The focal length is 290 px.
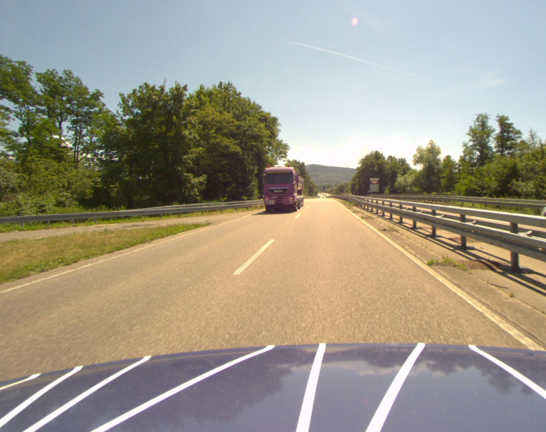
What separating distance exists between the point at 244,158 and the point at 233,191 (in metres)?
3.84

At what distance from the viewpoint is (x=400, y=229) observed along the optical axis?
11.6 meters

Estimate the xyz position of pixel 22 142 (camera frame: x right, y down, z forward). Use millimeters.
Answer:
(-40680, -12405, 56048)

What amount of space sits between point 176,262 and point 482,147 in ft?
198

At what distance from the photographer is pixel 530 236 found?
4.11m

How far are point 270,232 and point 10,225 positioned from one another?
15859 millimetres

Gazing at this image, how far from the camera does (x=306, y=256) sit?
24.6 ft

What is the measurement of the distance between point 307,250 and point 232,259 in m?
2.05

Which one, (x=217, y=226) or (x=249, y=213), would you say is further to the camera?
(x=249, y=213)

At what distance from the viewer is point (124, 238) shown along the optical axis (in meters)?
11.9

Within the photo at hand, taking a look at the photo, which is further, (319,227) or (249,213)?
(249,213)

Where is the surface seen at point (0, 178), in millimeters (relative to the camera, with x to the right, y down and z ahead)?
(-24011, -3552, 30941)

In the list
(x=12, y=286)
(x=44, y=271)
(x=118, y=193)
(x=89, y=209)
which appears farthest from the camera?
(x=118, y=193)

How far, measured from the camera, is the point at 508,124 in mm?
49914

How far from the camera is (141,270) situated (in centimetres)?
733

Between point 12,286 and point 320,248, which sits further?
point 320,248

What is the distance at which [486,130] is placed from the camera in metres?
47.4

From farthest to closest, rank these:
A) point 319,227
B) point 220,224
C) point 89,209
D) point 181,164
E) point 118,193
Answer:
point 181,164 → point 118,193 → point 89,209 → point 220,224 → point 319,227

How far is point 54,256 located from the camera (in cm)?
901

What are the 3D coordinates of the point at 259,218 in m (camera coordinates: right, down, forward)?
(-0.67, 0.12, 19.73)

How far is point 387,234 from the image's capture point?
10.2m

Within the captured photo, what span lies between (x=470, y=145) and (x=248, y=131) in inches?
1802

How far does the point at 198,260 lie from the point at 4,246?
8.41 m
